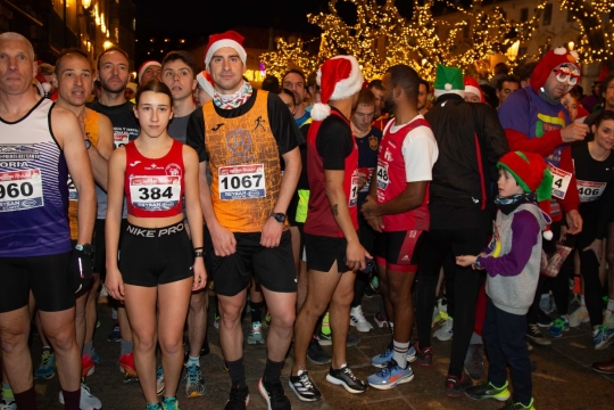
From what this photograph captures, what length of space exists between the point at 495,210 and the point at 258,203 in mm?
2088

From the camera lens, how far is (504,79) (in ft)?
24.4

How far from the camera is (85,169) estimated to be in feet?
10.8

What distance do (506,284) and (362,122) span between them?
85.9 inches

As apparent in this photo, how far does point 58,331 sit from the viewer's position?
3.31m

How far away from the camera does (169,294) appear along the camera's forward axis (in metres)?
3.39

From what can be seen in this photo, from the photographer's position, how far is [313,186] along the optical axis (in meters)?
3.87

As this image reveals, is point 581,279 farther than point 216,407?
Yes

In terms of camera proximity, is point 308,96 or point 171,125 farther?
point 308,96

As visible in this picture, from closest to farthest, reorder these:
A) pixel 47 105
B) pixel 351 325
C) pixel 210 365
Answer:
1. pixel 47 105
2. pixel 210 365
3. pixel 351 325

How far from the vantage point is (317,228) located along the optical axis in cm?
382

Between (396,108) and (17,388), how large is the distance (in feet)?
10.3

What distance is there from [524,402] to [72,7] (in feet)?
103

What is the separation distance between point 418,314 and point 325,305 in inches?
40.8

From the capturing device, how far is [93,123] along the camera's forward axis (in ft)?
13.7

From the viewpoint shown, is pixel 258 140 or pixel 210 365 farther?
pixel 210 365

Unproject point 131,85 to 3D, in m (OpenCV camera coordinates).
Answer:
(-3.10, -2.10, 9.36)

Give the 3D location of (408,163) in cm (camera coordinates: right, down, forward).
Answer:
(74, -30, 378)

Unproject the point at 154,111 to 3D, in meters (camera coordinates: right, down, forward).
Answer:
(-0.96, -0.59, 3.34)

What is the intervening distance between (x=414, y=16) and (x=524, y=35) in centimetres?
502

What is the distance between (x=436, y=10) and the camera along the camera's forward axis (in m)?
58.0

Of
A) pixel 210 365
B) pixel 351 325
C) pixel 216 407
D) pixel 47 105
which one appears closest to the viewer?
pixel 47 105

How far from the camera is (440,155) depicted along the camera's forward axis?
13.5 feet
